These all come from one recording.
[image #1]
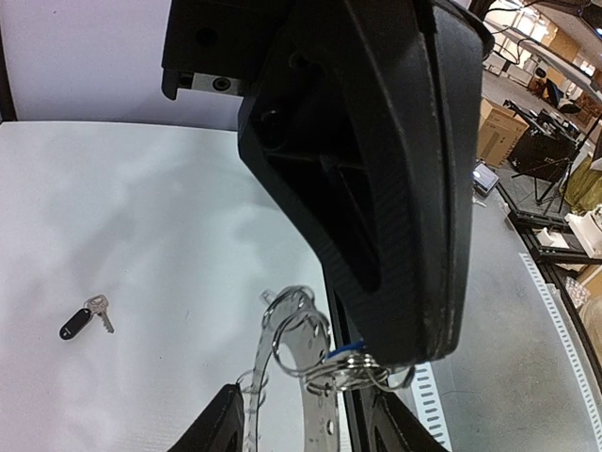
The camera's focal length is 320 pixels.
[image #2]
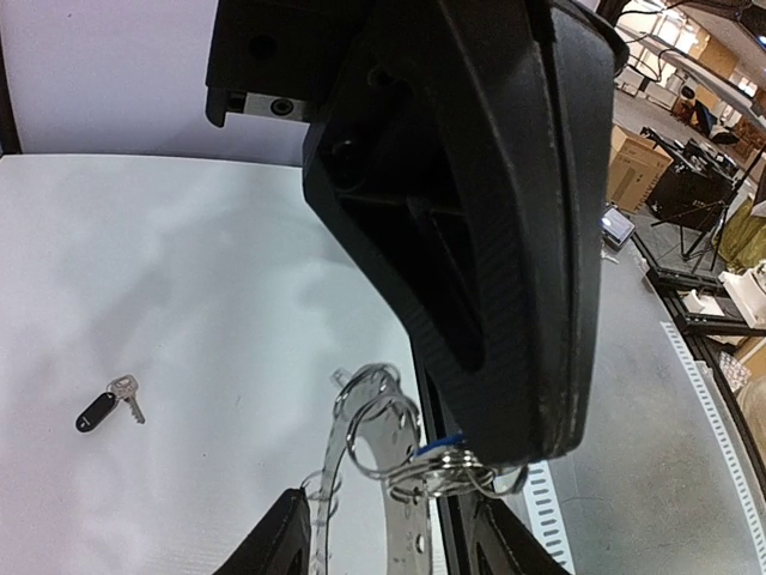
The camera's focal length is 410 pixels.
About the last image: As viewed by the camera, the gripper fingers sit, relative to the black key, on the right.
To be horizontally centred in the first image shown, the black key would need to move right.
